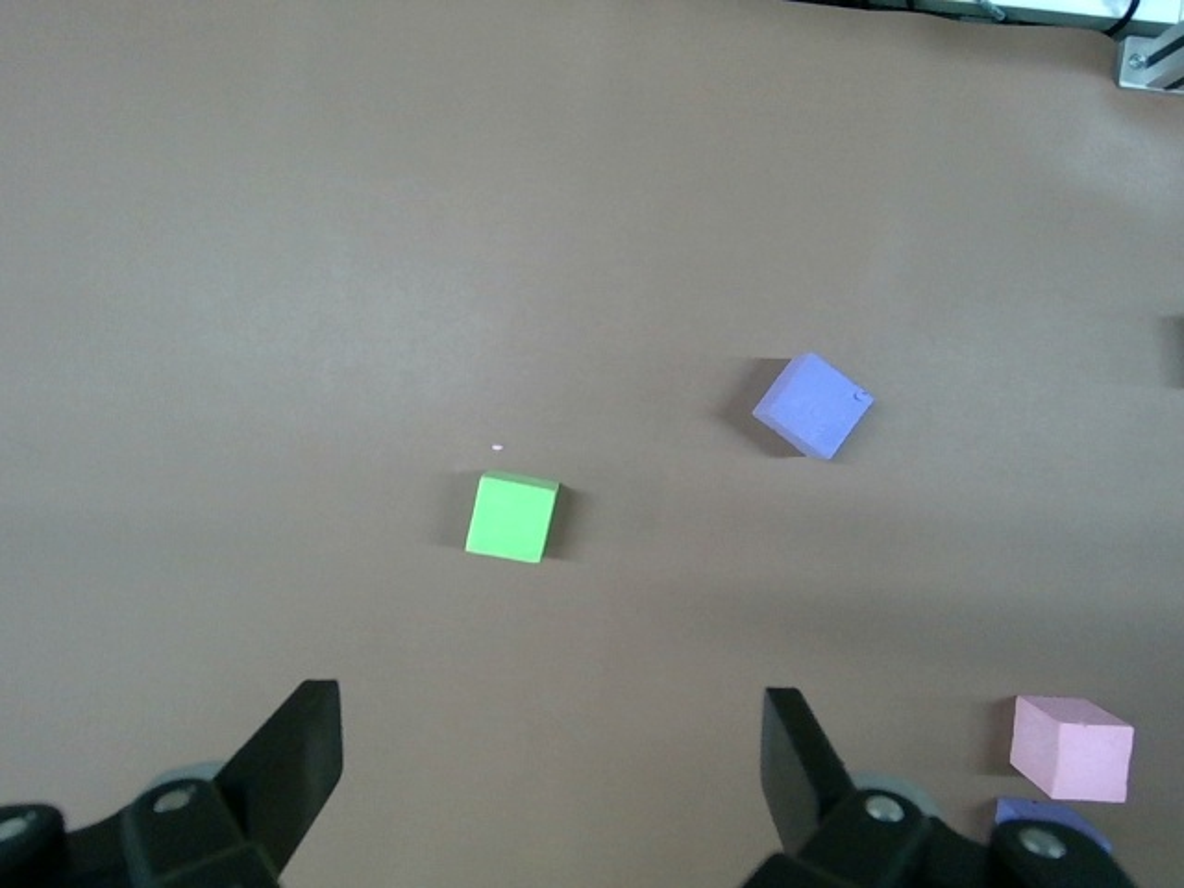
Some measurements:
| the green cube at pixel x=515, y=504 measured width (cm) | 6 |
| required jaw opening for the light-blue cube at pixel x=811, y=406 (cm) | 7 |
| spatial distance the purple block at pixel x=1018, y=805 to the pink block at pixel x=1070, y=748 (cm) | 10 |
